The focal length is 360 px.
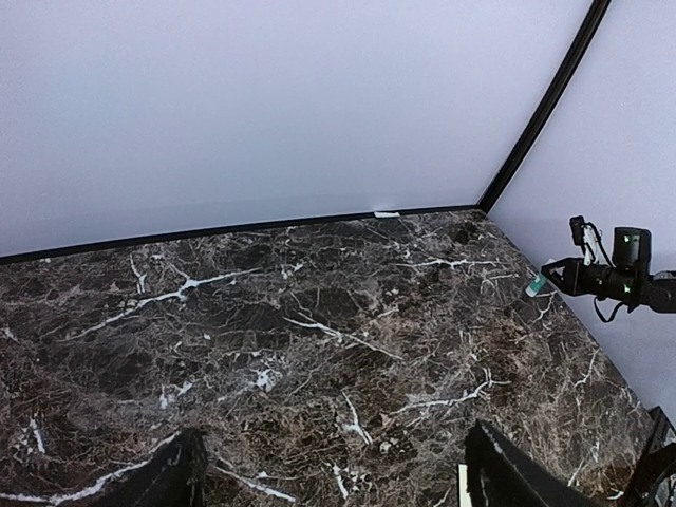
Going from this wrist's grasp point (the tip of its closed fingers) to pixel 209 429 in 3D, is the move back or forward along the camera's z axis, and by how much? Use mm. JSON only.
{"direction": "forward", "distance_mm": 239}

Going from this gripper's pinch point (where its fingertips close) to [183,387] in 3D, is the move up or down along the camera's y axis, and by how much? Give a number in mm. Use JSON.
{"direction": "down", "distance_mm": 88}

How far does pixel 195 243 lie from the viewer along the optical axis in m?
0.509

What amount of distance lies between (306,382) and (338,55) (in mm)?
428

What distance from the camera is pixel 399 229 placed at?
701 mm

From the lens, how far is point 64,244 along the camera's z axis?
1.414ft

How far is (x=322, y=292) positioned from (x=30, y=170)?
17.19 inches

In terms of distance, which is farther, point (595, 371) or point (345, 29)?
point (595, 371)

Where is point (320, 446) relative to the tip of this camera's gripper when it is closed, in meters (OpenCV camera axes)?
(-0.011, 0.152, 0.264)

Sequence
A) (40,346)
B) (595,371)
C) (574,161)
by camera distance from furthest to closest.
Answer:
1. (574,161)
2. (595,371)
3. (40,346)

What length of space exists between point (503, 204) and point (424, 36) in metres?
0.586

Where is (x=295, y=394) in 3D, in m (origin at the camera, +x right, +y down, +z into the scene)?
(-0.038, 0.158, 0.393)

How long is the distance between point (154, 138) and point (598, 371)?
2.916 ft

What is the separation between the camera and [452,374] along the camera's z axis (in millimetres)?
481

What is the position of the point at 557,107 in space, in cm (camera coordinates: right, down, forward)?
(57.1, -37.1, 73.2)

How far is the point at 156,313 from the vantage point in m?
0.407

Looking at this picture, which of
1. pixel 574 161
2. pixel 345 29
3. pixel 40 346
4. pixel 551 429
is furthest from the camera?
pixel 574 161

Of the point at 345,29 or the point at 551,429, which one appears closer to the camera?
the point at 345,29

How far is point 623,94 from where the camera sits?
0.577m

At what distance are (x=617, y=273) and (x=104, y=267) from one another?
78.9 cm

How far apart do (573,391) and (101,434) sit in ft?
2.336

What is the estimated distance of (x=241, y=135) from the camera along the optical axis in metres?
0.473

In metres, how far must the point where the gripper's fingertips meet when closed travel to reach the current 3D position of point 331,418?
0.320

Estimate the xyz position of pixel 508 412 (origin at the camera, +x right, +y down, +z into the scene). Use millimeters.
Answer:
(265, 231, 457)

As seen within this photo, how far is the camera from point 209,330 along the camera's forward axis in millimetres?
417

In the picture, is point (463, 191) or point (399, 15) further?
point (463, 191)

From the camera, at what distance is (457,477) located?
14.34 inches
